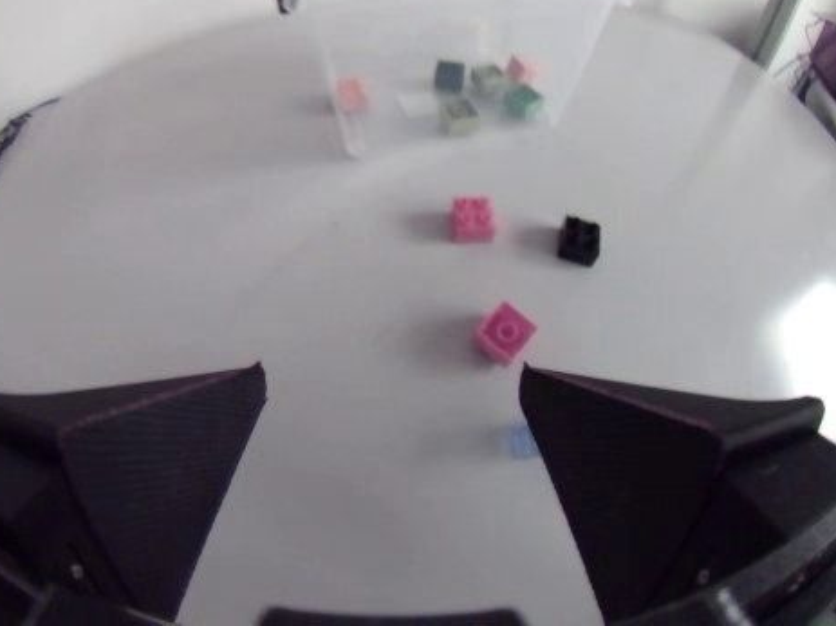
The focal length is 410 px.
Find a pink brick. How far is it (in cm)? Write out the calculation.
Pixel: (506, 331)
Edges: (485, 318), (521, 348)
Size in pixels = sqrt((521 - 485)^2 + (348 - 318)^2) = 47 px
True size ≈ 3.2 cm
Distance = focal length * true size / size in pixels = 410 * 3.2 / 47 = 27.9 cm
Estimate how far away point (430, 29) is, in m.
0.255
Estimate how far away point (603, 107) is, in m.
0.417
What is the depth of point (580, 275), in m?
0.306
